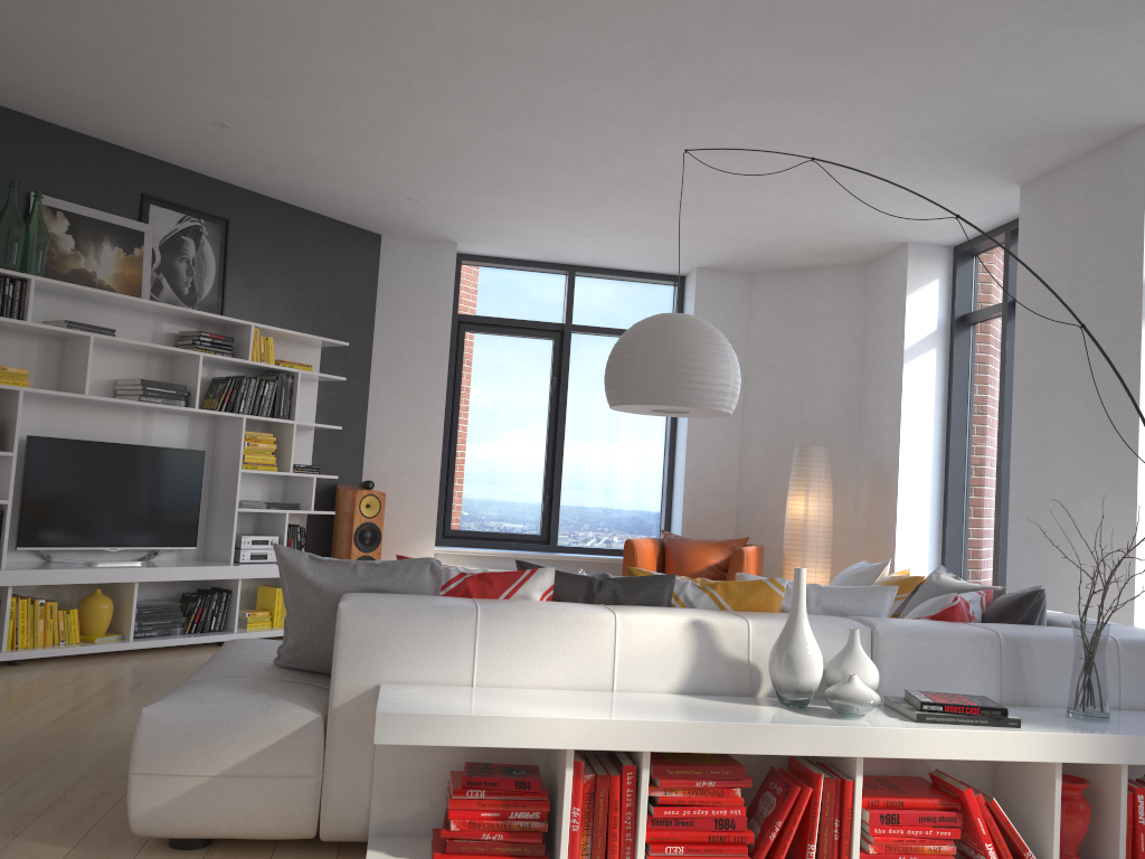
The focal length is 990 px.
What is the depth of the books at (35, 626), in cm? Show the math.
Edges: (35, 598), (34, 649)
True size ≈ 27.4 cm
Size in pixels = √((35 - 34)² + (649 - 598)²) = 51 px
Depth = focal length · true size / size in pixels = 990 · 27.4 / 51 = 531.9 cm
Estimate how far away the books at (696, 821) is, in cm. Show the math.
Edges: (646, 822), (747, 822)
True size ≈ 27.9 cm
Size in pixels = 747 - 646 = 101 px
Depth = focal length · true size / size in pixels = 990 · 27.9 / 101 = 273.5 cm
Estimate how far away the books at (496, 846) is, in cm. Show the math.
Edges: (434, 841), (545, 854)
True size ≈ 30.5 cm
Size in pixels = √((545 - 434)² + (854 - 841)²) = 112 px
Depth = focal length · true size / size in pixels = 990 · 30.5 / 112 = 269.6 cm
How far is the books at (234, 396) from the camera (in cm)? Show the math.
Edges: (238, 376), (233, 412)
True size ≈ 23.3 cm
Size in pixels = √((238 - 233)² + (412 - 376)²) = 36 px
Depth = focal length · true size / size in pixels = 990 · 23.3 / 36 = 640.8 cm
